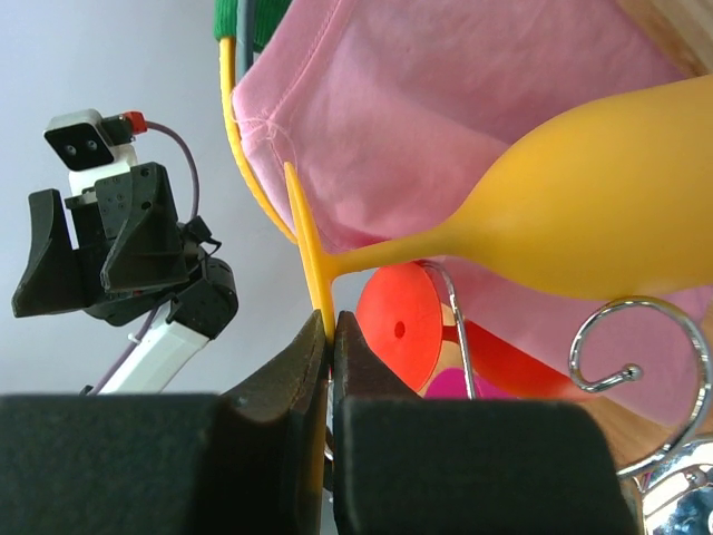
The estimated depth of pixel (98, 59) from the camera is 0.62 metres.
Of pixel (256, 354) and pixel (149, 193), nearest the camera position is pixel (149, 193).
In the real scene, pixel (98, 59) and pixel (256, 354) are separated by 0.61 metres, point to point.
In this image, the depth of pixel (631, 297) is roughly 0.15 metres.
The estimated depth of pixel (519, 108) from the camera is 0.25 metres.
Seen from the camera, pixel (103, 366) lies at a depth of 0.83 metres.
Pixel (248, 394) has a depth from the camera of 0.08 metres.
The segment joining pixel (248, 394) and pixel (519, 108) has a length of 0.24 metres.
